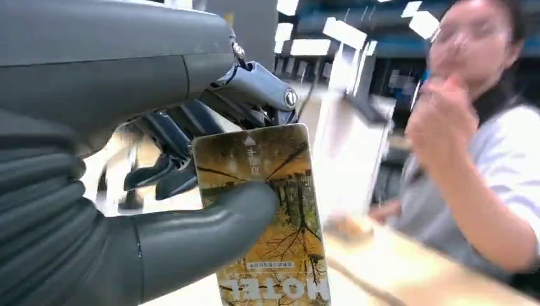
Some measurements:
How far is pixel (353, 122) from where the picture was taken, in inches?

17.1 inches.

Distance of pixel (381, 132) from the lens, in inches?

19.1 inches.

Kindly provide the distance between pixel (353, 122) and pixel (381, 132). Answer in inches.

Just about 3.2 inches.

